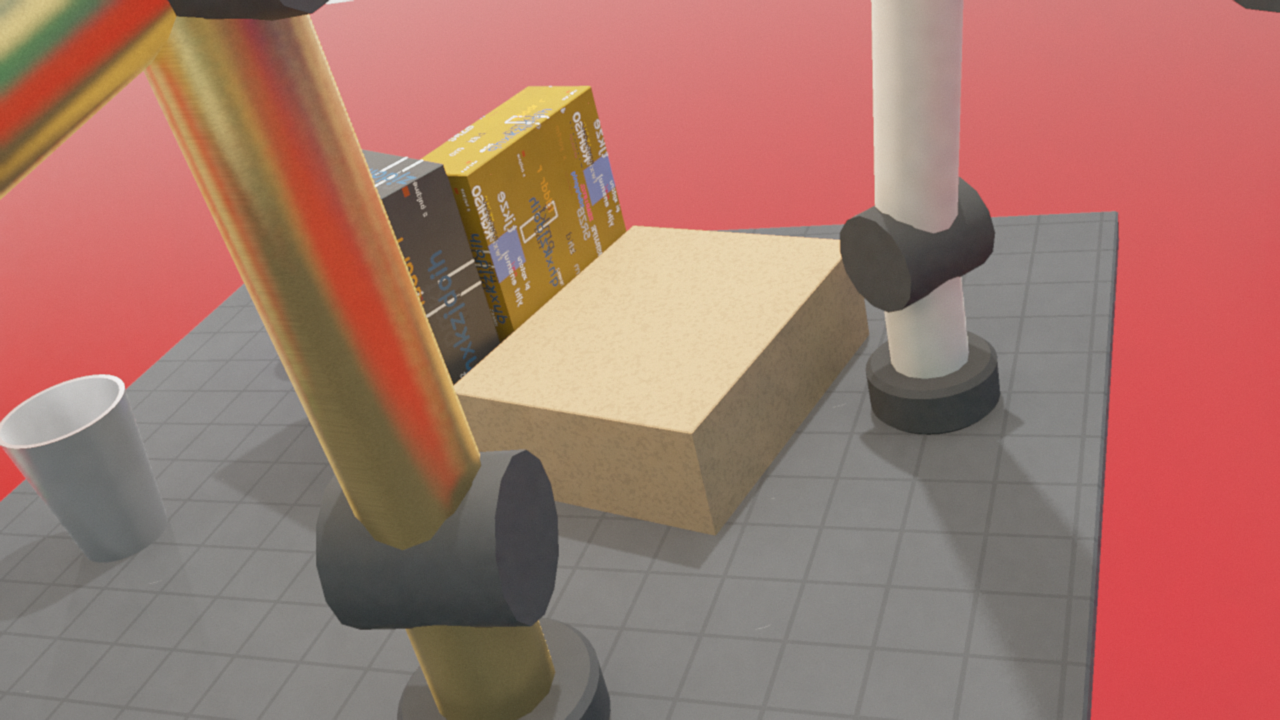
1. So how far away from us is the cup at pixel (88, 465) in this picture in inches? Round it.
around 35 inches
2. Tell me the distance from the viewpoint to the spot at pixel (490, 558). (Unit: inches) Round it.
around 23 inches
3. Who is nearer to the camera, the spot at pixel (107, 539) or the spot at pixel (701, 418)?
the spot at pixel (701, 418)
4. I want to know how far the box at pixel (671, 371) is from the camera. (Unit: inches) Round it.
around 33 inches
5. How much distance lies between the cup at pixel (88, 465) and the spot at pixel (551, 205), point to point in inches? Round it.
around 14 inches
